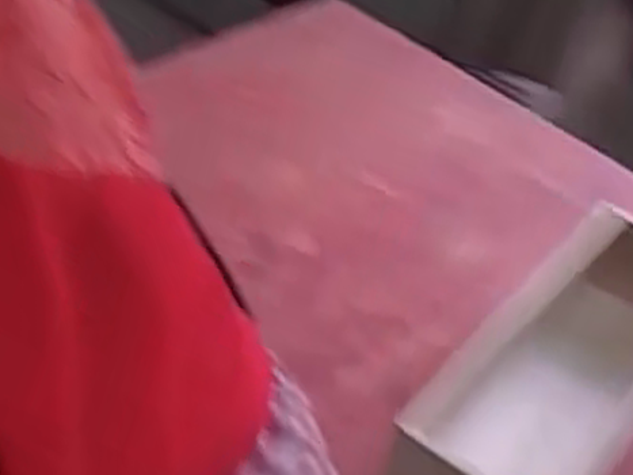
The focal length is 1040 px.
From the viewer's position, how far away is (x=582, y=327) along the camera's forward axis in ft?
3.15

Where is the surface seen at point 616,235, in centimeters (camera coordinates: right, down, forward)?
(27.6, -0.2, 97.5)

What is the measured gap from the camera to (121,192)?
0.822 feet

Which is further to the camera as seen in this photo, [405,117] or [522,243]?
[405,117]

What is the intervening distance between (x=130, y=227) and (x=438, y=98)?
1024 millimetres

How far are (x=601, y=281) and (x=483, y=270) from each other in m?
0.11

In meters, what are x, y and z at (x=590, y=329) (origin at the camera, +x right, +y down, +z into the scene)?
(0.249, 0.084, 0.958)

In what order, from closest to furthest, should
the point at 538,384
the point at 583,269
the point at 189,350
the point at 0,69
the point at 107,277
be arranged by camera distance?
the point at 0,69 → the point at 107,277 → the point at 189,350 → the point at 538,384 → the point at 583,269

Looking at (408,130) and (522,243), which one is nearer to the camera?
(522,243)

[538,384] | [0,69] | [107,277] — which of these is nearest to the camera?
[0,69]

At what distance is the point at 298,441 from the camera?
31.6cm

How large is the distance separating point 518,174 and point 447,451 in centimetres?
49.4

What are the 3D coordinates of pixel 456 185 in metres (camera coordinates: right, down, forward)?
(0.151, -0.056, 1.135)

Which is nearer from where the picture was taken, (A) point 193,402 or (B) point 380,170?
(A) point 193,402

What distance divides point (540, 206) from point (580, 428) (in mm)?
342

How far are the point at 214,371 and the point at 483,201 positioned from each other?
855 millimetres

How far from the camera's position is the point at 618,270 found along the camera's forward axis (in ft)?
3.20

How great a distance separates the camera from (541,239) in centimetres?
107.7

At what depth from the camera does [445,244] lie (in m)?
1.08

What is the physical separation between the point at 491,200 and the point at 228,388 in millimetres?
855

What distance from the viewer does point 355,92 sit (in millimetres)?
1270

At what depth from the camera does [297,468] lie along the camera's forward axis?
1.012 ft

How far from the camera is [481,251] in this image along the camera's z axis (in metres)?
1.07
